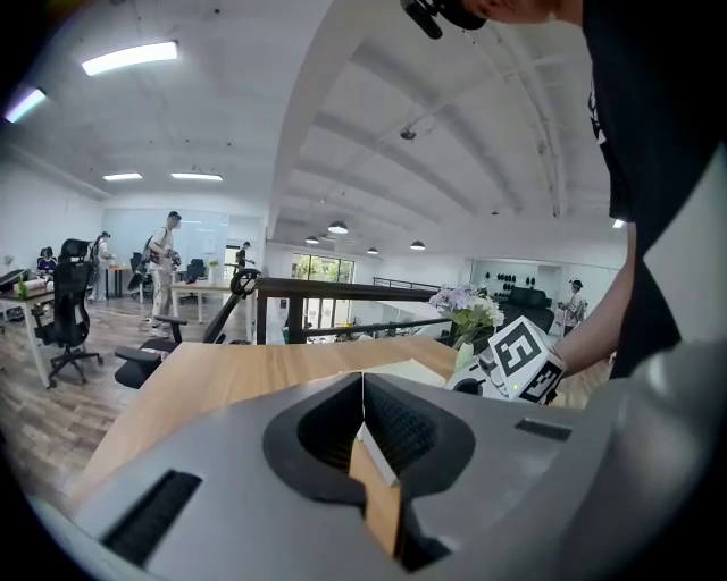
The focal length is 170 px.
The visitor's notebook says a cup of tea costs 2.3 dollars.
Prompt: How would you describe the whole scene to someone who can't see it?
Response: A grey gripper with black textured fingers sits in the foreground above a wooden tabletop, with pale flowers and a cube bearing black-and-white markers nearby. Someone in a dark top stands close by on the right. Behind them is a bright room with white walls, desks, black office chairs, a dark railing and a few people.

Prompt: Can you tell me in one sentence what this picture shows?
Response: It is a wide-angle view over a gripper at a wooden table in a bright white office, with several people standing around in the background.

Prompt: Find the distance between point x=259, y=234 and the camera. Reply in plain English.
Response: About 4.22 m.

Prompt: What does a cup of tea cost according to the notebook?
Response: 2.3 dollars

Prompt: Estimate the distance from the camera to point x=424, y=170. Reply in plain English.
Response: I'd estimate 3.52 m.

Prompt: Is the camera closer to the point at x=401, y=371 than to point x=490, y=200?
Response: yes

